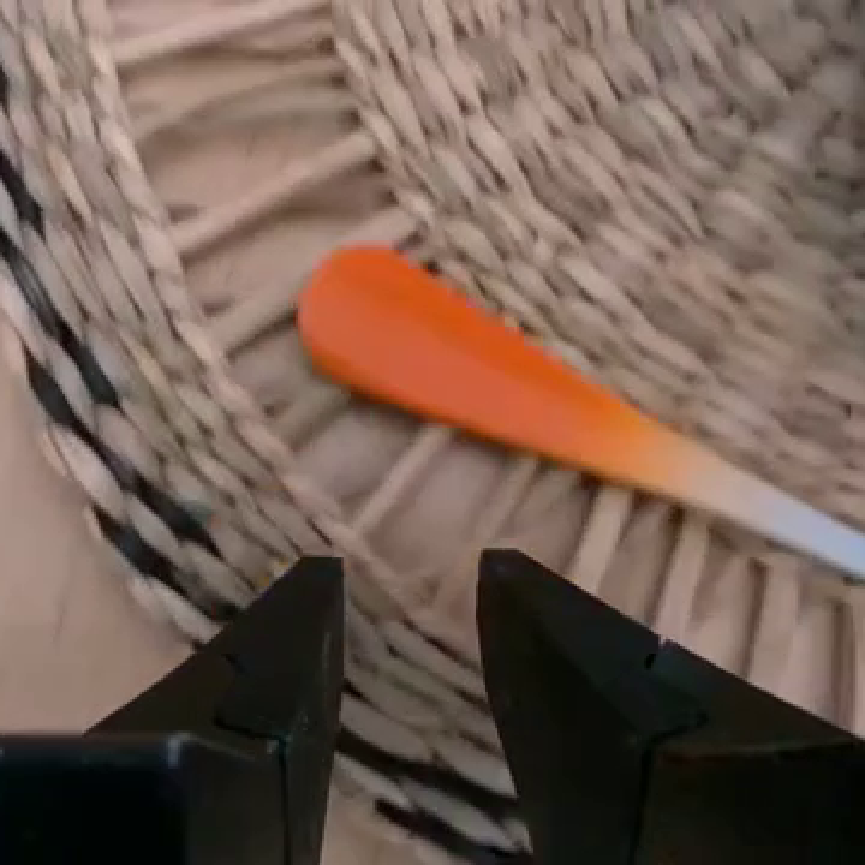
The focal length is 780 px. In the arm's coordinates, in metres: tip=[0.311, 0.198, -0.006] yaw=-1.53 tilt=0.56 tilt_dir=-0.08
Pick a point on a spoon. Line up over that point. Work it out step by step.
Spoon: at (546, 412)
Spot straight below the gripper: (412, 570)
Error right in the image ≈ 0.019 m
Error up in the image ≈ 0.023 m
Image right, in the arm's axes = (cos(yaw), sin(yaw)) = (cos(-1.53), sin(-1.53)) = (0.041, -0.999)
Image up, in the arm's axes = (-sin(yaw), cos(yaw)) = (0.999, 0.041)
Move = error right × image right + error up × image up = 0.019 × (0.041, -0.999) + 0.023 × (0.999, 0.041) = (0.024, -0.018) m
Goal = tip + move = (0.311, 0.198) + (0.024, -0.018) = (0.335, 0.180) m
Length of the move = √(0.024² + (-0.018)²) = 0.030 m
Already lined up (within 0.02 m)? 0.030 ≥ 0.02, so no
